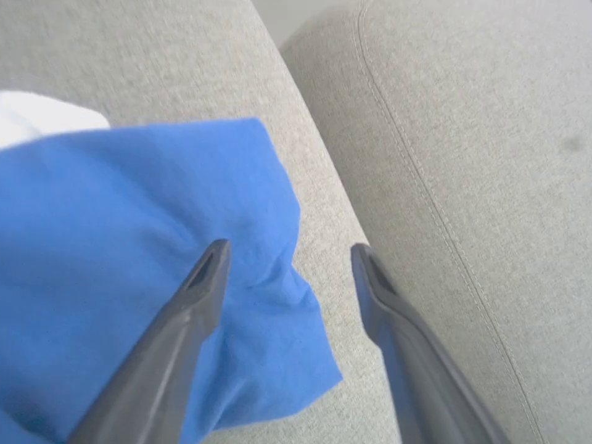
Please compare the spot at pixel x=345, y=323 and the spot at pixel x=438, y=314 and say which is nearer to the camera.
A. the spot at pixel x=438, y=314
B. the spot at pixel x=345, y=323
B.
distance camera the spot at pixel x=436, y=116
A. 64.9 centimeters
B. 30.2 centimeters
C. 139.2 centimeters
B.
More than 18 centimeters between the camera and the spot at pixel x=547, y=234?
A. Yes
B. No
A.
How far back from the lens is the spot at pixel x=542, y=428?
A. 14.9 centimeters
B. 31.0 centimeters
B.
The spot at pixel x=28, y=73 is how far from the camera?
A. 67.1 centimeters
B. 21.8 centimeters
C. 12.4 centimeters
D. 38.2 centimeters
C.
Tell me the distance from the viewpoint to the spot at pixel x=295, y=149.
A. 20.4 centimeters
B. 4.4 centimeters
C. 9.5 centimeters
A.
